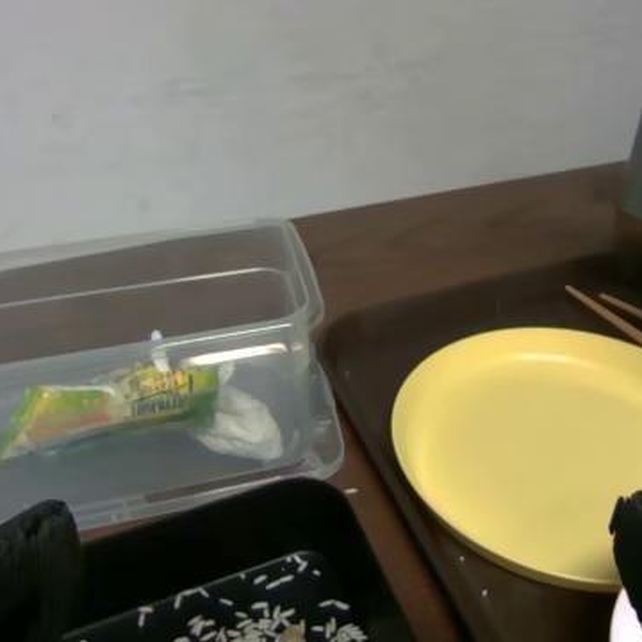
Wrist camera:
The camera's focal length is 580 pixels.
Am I, at my fingertips, closer than 22 centimetres to the brown tray at [375, 345]? Reply YES or NO. NO
What's the forward offset of the yellow plate at [553, 419] from the fingertips along the tool axis? I need it in cm. No need to be exact. Write numbers in words. twenty-one centimetres
Sideways distance, fingertips to the yellow plate at [553, 419]? I need it in cm. No need to be exact. Write numbers in words. right twelve centimetres
